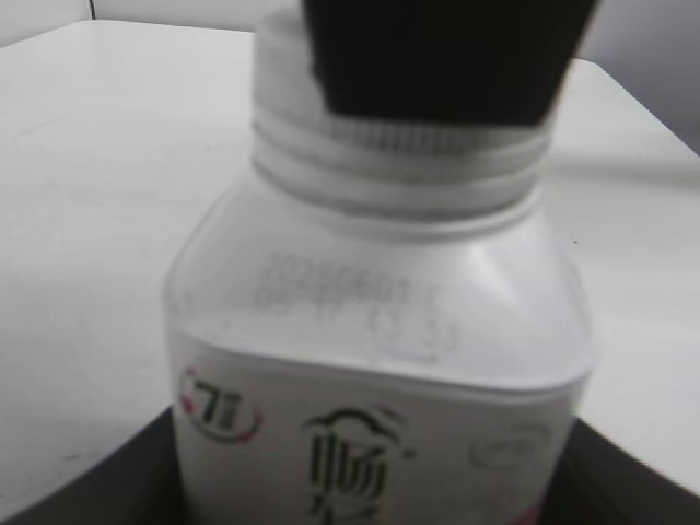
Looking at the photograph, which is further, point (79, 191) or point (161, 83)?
point (161, 83)

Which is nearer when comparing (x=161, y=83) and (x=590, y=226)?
(x=590, y=226)

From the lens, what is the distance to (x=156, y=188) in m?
0.25

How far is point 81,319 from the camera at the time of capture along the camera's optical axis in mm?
176

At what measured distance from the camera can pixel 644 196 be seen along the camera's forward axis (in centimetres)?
28.0

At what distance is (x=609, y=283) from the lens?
209 mm

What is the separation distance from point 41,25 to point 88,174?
303mm

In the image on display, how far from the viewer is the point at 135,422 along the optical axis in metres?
0.14

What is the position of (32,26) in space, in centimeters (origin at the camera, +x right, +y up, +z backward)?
(-27.4, 18.9, -46.2)

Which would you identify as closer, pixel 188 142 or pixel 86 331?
pixel 86 331

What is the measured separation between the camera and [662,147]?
34.2 cm

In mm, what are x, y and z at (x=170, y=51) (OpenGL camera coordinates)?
(-144, 154, -426)

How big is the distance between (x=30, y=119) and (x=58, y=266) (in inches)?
5.93

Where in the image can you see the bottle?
(383,362)

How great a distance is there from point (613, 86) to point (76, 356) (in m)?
0.44

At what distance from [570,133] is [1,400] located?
32.7 cm

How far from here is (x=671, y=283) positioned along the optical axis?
0.707ft

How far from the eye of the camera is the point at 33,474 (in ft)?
0.42
